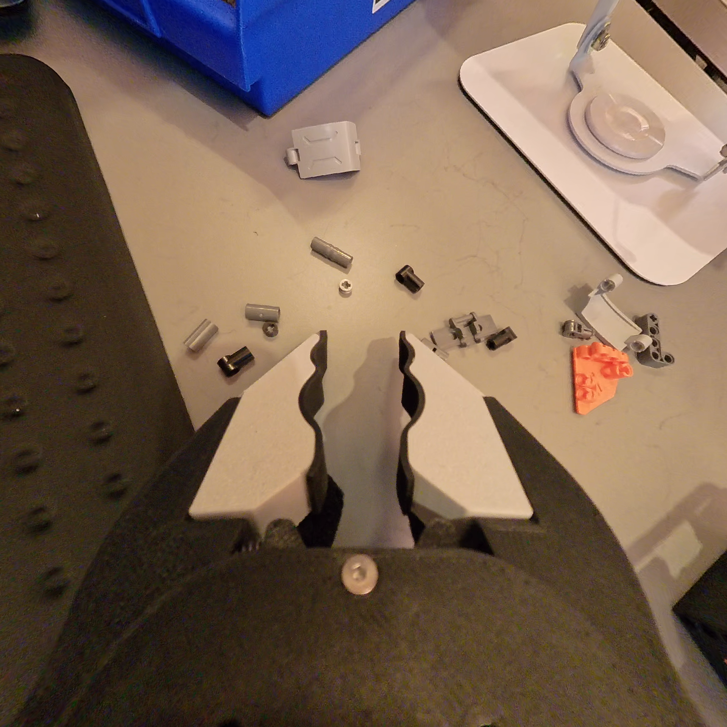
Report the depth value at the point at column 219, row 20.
0.145 m
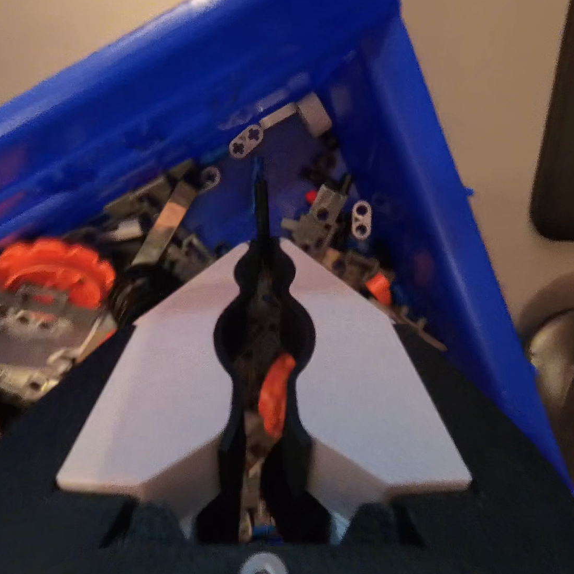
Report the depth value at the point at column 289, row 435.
0.075 m
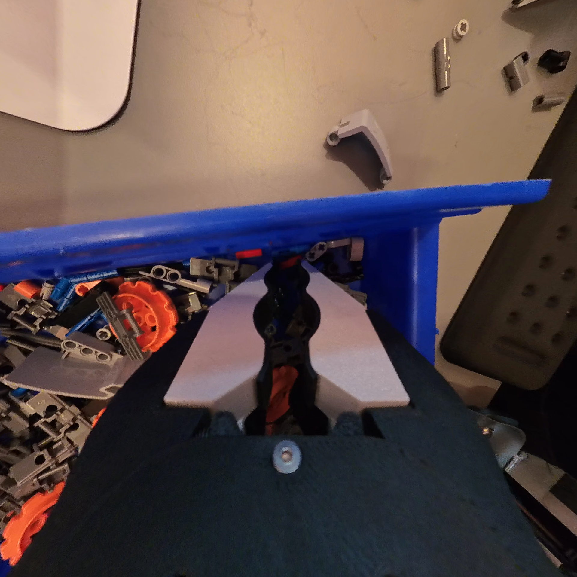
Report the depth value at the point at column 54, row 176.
0.127 m
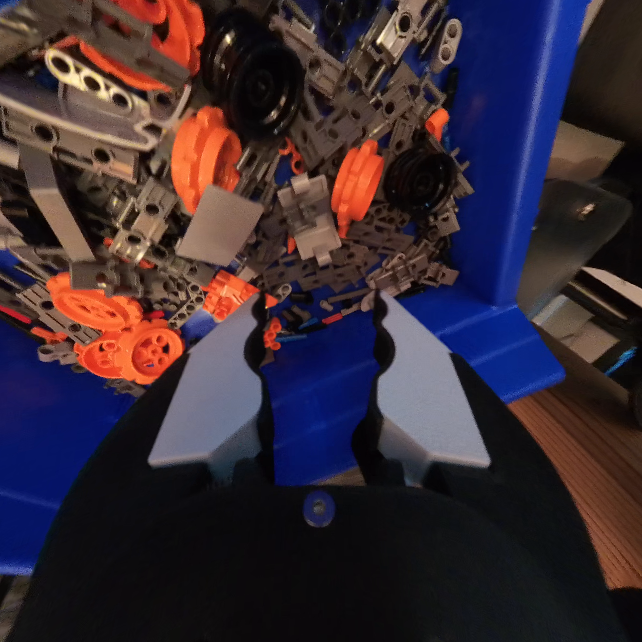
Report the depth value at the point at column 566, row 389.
0.361 m
